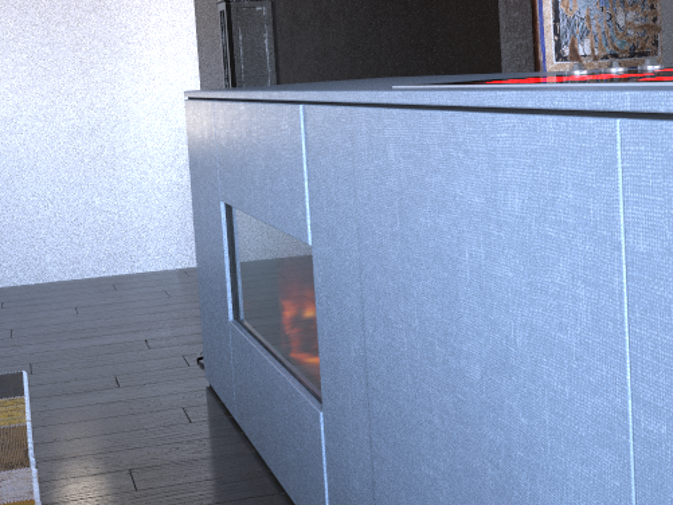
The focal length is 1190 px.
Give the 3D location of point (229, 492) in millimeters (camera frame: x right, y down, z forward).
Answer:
(-227, 505, 2552)

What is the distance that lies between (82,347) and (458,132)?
9.52ft

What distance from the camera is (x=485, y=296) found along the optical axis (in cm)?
131

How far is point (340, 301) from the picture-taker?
1.93 meters

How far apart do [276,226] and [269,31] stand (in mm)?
1382

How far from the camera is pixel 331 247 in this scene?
195 cm

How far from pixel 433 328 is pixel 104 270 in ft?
13.6

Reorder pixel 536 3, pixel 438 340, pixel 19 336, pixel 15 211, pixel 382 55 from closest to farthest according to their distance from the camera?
1. pixel 438 340
2. pixel 19 336
3. pixel 15 211
4. pixel 536 3
5. pixel 382 55

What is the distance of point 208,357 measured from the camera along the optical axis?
11.0 ft

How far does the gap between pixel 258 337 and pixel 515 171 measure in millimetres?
1578

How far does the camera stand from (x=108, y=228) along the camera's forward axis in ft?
17.8

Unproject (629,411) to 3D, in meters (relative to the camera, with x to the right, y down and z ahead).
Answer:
(0.25, 0.14, 1.03)

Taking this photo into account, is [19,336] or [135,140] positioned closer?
[19,336]

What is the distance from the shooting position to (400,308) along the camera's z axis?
1.61m

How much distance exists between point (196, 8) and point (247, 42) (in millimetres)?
7907

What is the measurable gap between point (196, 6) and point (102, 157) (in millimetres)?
6133

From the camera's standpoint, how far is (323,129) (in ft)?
6.31

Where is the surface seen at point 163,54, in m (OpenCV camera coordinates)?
(-0.79, -0.91, 5.40)

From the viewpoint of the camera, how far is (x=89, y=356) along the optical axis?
153 inches

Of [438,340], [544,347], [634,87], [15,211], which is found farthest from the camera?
[15,211]

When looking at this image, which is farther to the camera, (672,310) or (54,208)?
(54,208)

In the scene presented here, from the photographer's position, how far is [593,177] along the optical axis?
1.04 meters

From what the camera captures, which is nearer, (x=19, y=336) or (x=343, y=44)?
(x=19, y=336)
